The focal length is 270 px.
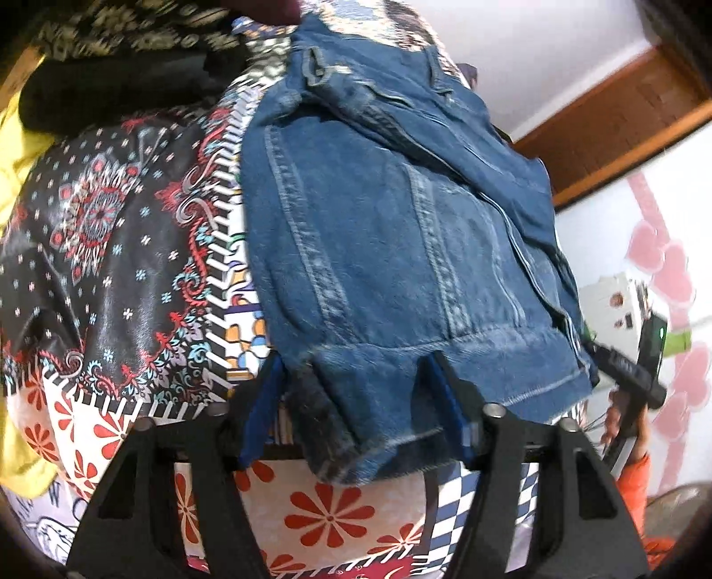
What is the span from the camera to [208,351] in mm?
123

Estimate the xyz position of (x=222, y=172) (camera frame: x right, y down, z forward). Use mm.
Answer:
(-87, -75, 151)

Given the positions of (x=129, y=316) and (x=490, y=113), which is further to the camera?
(x=490, y=113)

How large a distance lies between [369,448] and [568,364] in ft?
0.521

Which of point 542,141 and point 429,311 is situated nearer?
point 429,311

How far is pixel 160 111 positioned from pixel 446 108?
0.341m

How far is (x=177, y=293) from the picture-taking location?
0.127 m

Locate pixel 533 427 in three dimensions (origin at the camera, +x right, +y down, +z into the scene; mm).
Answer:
(57, 45, 66)

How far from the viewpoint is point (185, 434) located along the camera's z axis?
0.062 metres

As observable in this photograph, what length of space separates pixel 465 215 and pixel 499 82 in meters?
1.953

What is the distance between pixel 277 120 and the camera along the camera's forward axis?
16.2cm

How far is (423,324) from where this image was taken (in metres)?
0.132

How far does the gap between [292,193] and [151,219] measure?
9.4 centimetres

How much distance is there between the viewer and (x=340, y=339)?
121 millimetres

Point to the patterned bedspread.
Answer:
(111, 249)

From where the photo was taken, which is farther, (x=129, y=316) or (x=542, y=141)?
(x=542, y=141)

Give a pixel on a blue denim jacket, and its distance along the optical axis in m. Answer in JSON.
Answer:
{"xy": [392, 232], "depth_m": 0.150}

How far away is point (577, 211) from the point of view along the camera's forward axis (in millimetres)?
943

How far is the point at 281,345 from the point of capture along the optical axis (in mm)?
124
